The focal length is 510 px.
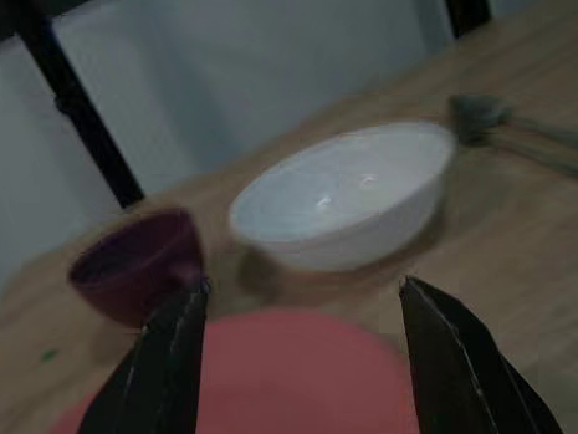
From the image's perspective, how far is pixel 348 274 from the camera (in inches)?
12.69

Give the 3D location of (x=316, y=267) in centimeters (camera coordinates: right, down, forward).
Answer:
(1.7, 3.2, 31.6)

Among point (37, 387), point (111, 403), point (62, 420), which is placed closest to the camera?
point (111, 403)

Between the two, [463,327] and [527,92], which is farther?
[527,92]

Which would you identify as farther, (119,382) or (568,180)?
(568,180)

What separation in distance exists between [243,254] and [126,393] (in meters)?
0.325

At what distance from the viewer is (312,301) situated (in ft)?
1.022

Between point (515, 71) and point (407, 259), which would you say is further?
point (515, 71)

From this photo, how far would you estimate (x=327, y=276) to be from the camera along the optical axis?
1.075 feet

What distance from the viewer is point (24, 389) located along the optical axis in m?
0.345

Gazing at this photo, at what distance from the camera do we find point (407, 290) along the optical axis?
4.24 inches

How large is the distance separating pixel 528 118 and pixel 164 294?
0.317 metres

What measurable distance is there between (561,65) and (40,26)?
2.537 feet

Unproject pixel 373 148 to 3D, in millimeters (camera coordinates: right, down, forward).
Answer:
(64, -52, 391)

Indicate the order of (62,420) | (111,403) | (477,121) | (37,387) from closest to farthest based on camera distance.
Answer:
1. (111,403)
2. (62,420)
3. (37,387)
4. (477,121)

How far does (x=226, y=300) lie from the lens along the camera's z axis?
1.147 feet

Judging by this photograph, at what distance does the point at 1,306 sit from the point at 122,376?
52.3cm

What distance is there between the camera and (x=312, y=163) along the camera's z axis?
40.6cm

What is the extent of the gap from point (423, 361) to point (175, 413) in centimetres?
4.8

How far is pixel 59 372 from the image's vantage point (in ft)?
1.137

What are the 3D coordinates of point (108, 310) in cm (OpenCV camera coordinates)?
(-11.6, 6.0, 32.0)

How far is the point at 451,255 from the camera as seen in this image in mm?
300

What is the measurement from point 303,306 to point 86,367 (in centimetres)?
16.0
